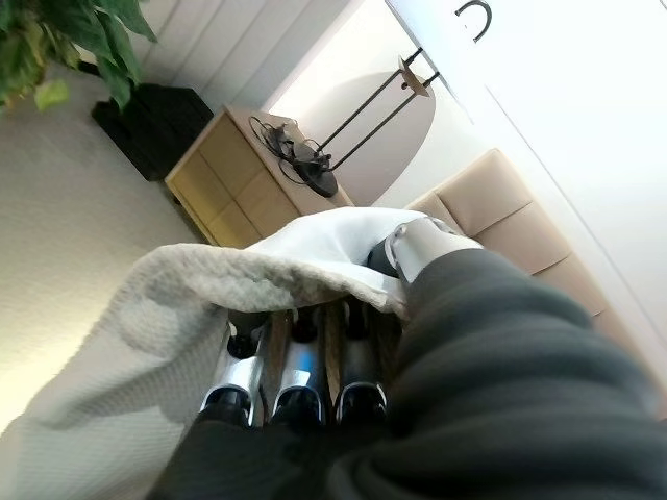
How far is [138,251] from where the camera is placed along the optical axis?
77.8 centimetres

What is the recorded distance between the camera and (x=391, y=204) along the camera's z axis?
1.151 m
